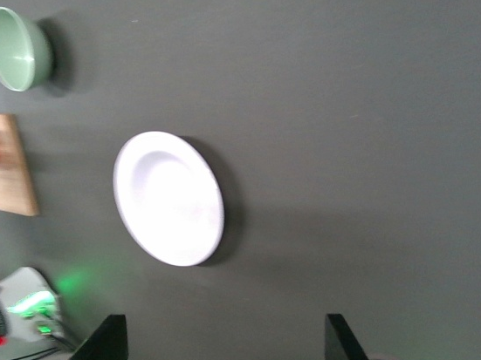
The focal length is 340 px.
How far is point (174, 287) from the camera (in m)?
0.633
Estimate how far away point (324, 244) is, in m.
0.450
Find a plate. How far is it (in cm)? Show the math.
Position in the image: (169, 200)
Endpoints: (137, 135), (201, 263)
Size in the image = √((201 − 137)² + (263 − 135)²) = 143 px
Actual size ≈ 22.2 cm
Depth = focal length × actual size ÷ size in the image = 340 × 22.2 ÷ 143 = 52.8 cm
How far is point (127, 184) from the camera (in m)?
0.571
